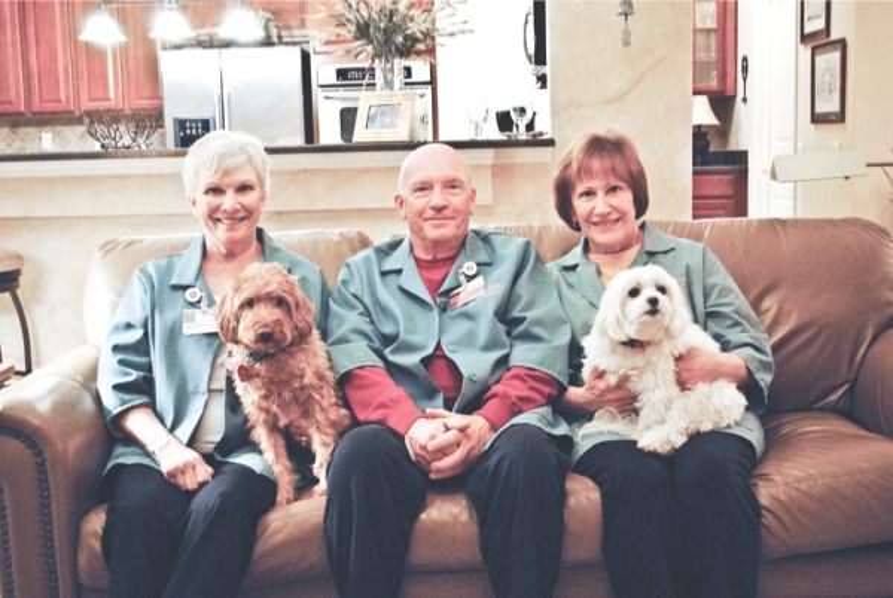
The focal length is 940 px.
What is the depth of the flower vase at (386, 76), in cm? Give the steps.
Endpoints: (389, 59), (389, 91)
Real span ≈ 13.3 cm
Span in the image = 91 - 59 = 32 px
Depth = focal length × real span / span in the image = 940 × 13.3 / 32 = 390.7 cm
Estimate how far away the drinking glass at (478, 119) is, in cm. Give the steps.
Endpoints: (484, 100), (474, 138)
Real span ≈ 18.0 cm
Span in the image = √((484 - 474)² + (138 - 100)²) = 39 px
Depth = focal length × real span / span in the image = 940 × 18.0 / 39 = 433.8 cm
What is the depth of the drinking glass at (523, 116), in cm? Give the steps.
Endpoints: (522, 100), (522, 137)
Real span ≈ 15.8 cm
Span in the image = 137 - 100 = 37 px
Depth = focal length × real span / span in the image = 940 × 15.8 / 37 = 401.4 cm
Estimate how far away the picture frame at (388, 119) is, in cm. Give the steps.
Endpoints: (356, 117), (413, 117)
Real span ≈ 22.8 cm
Span in the image = 413 - 356 = 57 px
Depth = focal length × real span / span in the image = 940 × 22.8 / 57 = 376.0 cm
